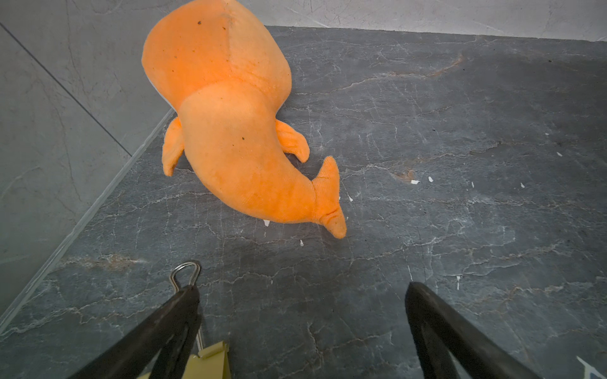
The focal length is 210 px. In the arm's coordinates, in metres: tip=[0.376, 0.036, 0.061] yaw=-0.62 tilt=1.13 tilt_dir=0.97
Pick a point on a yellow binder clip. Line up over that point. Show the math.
Yellow binder clip: at (211, 360)
Spot straight below the gripper: (306, 317)
Offset right in the image ~ -0.053 m
Offset up in the image ~ -0.020 m
Image right, in the arm's axes = (cos(yaw), sin(yaw)) = (cos(-0.62), sin(-0.62)) = (0.814, -0.581)
Image up, in the arm's axes = (-sin(yaw), cos(yaw)) = (0.581, 0.814)
Move = offset right * image right + offset up * image up = -0.053 * (0.814, -0.581) + (-0.020) * (0.581, 0.814) = (-0.055, 0.015) m
New position = tip + move = (0.376, 0.036) + (-0.055, 0.015) = (0.321, 0.051) m
Length of the move = sqrt((-0.055)**2 + 0.015**2) = 0.057 m
Lined up before moving (within 0.02 m)? 0.057 >= 0.02, so no
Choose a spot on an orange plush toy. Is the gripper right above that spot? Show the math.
Orange plush toy: at (236, 131)
Spot straight below the gripper: (306, 317)
Offset right in the image ~ -0.046 m
Offset up in the image ~ 0.096 m
Image right, in the arm's axes = (cos(yaw), sin(yaw)) = (cos(-0.62), sin(-0.62)) = (0.814, -0.581)
Image up, in the arm's axes = (-sin(yaw), cos(yaw)) = (0.581, 0.814)
Move = offset right * image right + offset up * image up = -0.046 * (0.814, -0.581) + 0.096 * (0.581, 0.814) = (0.018, 0.105) m
New position = tip + move = (0.376, 0.036) + (0.018, 0.105) = (0.394, 0.141) m
Length of the move = sqrt(0.018**2 + 0.105**2) = 0.107 m
Lined up (within 0.02 m)? 0.107 >= 0.02, so no
